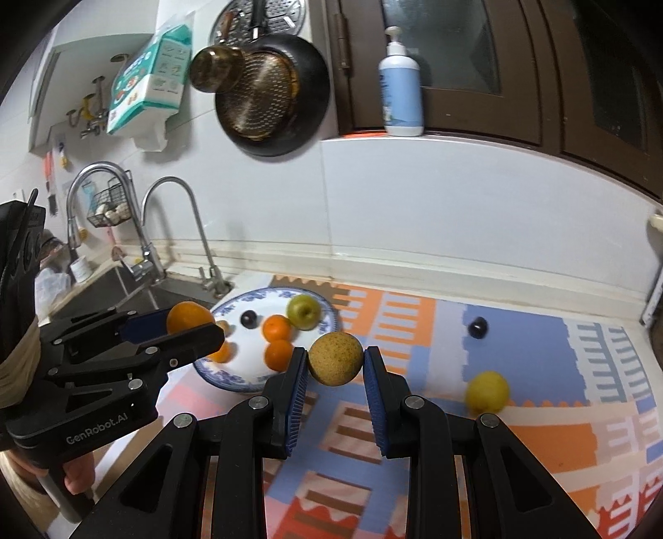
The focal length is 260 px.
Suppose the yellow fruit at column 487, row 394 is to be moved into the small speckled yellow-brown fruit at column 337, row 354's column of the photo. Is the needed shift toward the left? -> yes
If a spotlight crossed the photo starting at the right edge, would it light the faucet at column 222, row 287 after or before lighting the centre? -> after
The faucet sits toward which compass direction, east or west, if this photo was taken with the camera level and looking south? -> east
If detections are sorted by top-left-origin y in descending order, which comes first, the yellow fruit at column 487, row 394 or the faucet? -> the yellow fruit
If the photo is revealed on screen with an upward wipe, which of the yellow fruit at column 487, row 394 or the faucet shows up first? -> the yellow fruit
